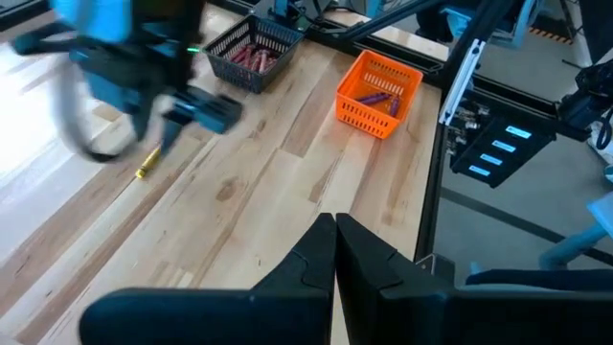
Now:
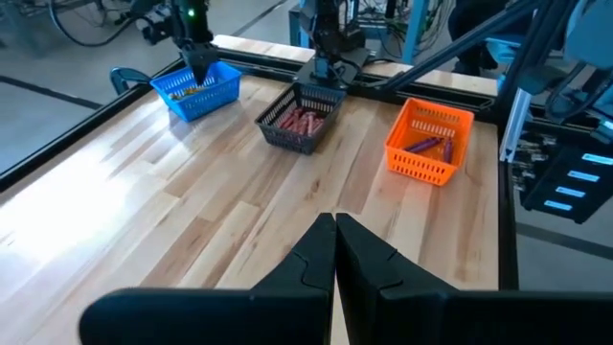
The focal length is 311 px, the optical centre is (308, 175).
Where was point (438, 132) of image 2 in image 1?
[387, 88]
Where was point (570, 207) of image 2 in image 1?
[488, 173]
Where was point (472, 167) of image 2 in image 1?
[413, 125]
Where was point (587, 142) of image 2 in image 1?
[513, 115]
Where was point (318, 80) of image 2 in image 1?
[276, 18]
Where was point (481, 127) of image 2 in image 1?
[427, 90]
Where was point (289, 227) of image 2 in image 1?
[231, 163]
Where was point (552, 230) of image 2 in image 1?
[471, 197]
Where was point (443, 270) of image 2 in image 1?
[373, 215]
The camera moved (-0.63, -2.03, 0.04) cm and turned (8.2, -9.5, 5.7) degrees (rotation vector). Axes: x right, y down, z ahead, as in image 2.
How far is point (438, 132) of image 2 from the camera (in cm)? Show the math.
Same point in image 1: (387, 88)
Lens distortion: small
Corrected for the turn = (387, 88) rotated by (-8.2, 9.5, -5.7) degrees = (434, 121)
Parallax in y = 121 - 132 = -11 px
Pixels from centre = 121 - 175 = -54 px
Depth = (focal length * move down - pixels from centre * move ahead) / parallax = (311 * (-2.03) - (-54) * 0.04) / (-11) = (-631.33 - (-2.16)) / (-11) = -629.17 / (-11) = 57.2 cm
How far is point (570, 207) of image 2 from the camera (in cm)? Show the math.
Same point in image 1: (488, 173)
Lens distortion: small
Corrected for the turn = (488, 173) rotated by (-8.2, 9.5, -5.7) degrees = (567, 197)
Parallax in y = 197 - 207 = -10 px
Pixels from centre = 197 - 175 = 22 px
Depth = (focal length * move down - pixels from centre * move ahead) / parallax = (311 * (-2.03) - 22 * 0.04) / (-10) = (-631.33 - 0.88) / (-10) = -632.21 / (-10) = 63.2 cm
